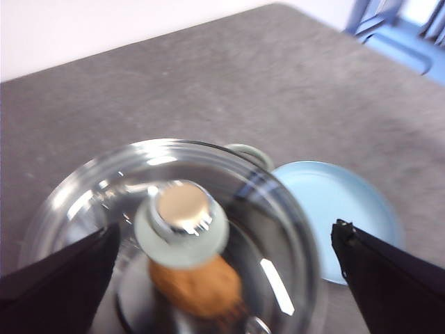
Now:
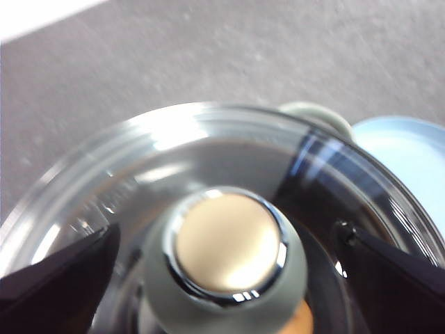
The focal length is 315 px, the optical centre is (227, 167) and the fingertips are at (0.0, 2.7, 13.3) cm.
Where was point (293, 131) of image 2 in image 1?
[232, 162]
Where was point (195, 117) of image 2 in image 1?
[168, 146]
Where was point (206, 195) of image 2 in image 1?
[175, 183]
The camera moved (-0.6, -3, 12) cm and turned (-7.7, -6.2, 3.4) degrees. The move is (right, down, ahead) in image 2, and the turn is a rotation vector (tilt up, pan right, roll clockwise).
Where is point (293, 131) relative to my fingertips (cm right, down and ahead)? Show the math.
Same point in image 1: (232, 162)
Lens distortion: small
With the camera's turn undone = (232, 162) rotated by (7.7, 6.2, -3.4) degrees = (265, 118)
Parallax in x = 265 - 293 = -28 px
Pixels from centre = 265 - 227 = 38 px
Depth = (focal length · move right - pixels from centre · move ahead) / parallax = (315 · (-0.6) - 38 · 12) / (-28) = (-189 - 456) / (-28) = -645 / (-28) = 23.0 cm
Right of the camera = (x - centre x) · depth / focal length = (293 - 227) · 23.0 / 315 = 4.8 cm
Down from the camera = (y - centre y) · depth / focal length = (131 - 167) · 23.0 / 315 = -2.6 cm
Offset = (right, down, depth) - fingertips = (4.8, -2.6, 23.0) - (0.0, 2.7, 13.3) = (4.8, -5.3, 9.7) cm
Is that point where the fingertips would close? no
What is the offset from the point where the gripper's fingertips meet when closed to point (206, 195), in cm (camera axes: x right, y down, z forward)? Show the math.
Same point in image 1: (175, 183)
Lens distortion: small
With the camera's turn undone = (175, 183) rotated by (7.7, 6.2, -3.4) degrees = (209, 143)
Parallax in y = 143 - 195 = -52 px
Pixels from centre = 143 - 167 = -24 px
Depth = (focal length · move down - pixels from centre · move ahead) / parallax = (315 · (-3) - (-24) · 12) / (-52) = (-945 - (-288)) / (-52) = -657 / (-52) = 12.6 cm
Right of the camera = (x - centre x) · depth / focal length = (206 - 227) · 12.6 / 315 = -0.8 cm
Down from the camera = (y - centre y) · depth / focal length = (195 - 167) · 12.6 / 315 = 1.1 cm
Offset = (right, down, depth) - fingertips = (-0.8, 1.1, 12.6) - (0.0, 2.7, 13.3) = (-0.8, -1.6, -0.7) cm
Is that point where the fingertips would close? maybe
